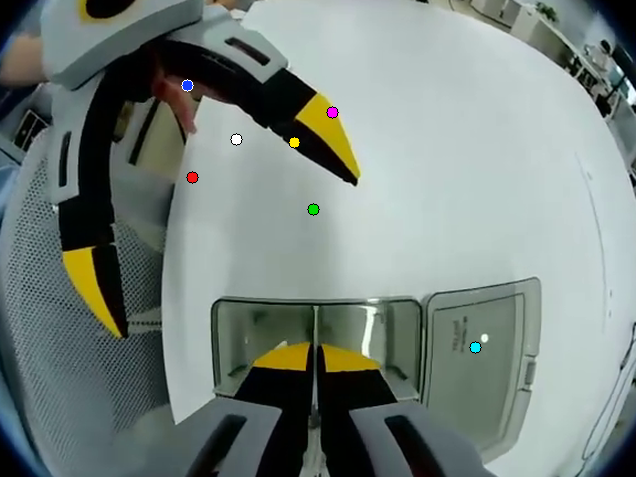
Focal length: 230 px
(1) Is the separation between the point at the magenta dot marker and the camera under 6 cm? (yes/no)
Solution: no
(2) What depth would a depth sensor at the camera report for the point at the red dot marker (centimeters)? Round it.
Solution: 19 cm
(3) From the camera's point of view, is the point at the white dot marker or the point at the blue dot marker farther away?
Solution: the point at the white dot marker
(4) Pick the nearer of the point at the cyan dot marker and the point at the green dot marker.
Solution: the point at the cyan dot marker
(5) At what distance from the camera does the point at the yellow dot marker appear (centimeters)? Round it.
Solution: 11 cm
